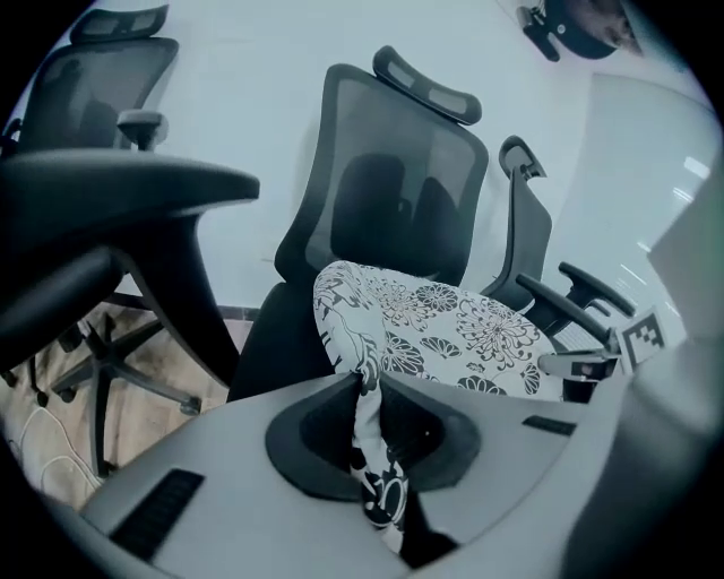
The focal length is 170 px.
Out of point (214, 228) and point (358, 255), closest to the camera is point (358, 255).
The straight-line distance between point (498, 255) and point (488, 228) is 0.213m.
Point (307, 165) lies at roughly 0.456m from the camera.
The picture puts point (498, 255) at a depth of 0.893m.
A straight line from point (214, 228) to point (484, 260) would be 1.343m long.
